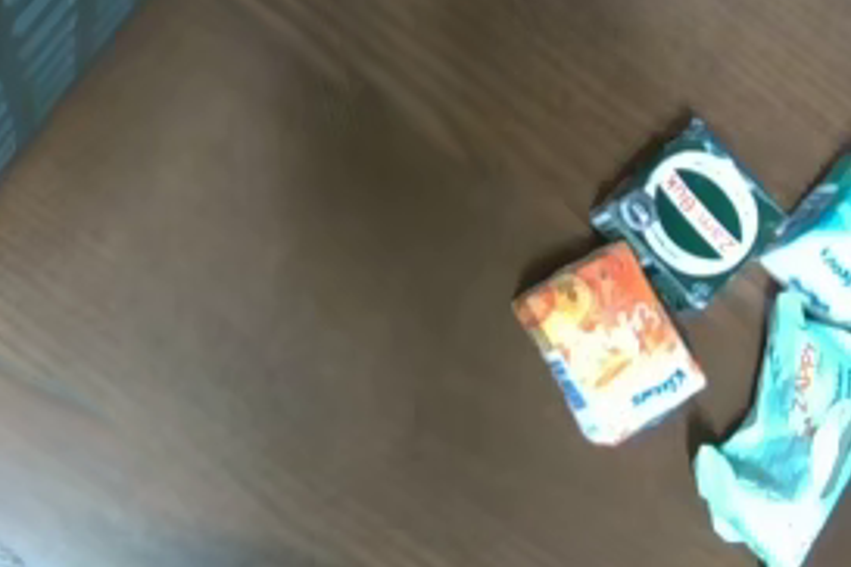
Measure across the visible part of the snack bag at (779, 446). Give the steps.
Real span ≈ 10.8 cm
Opposite edges: (726, 539), (847, 332)
Span in the image = √((847 - 726)² + (539 - 332)²) = 240 px
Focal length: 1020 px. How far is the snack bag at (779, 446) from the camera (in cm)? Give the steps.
Distance from the camera = focal length × real span / span in the image = 1020 × 10.8 / 240 = 45.9 cm
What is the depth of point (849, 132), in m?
0.494
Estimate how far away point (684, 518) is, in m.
0.458
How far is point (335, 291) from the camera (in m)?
0.446
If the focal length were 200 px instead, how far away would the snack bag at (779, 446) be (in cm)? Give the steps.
Distance from the camera = focal length × real span / span in the image = 200 × 10.8 / 240 = 9.0 cm
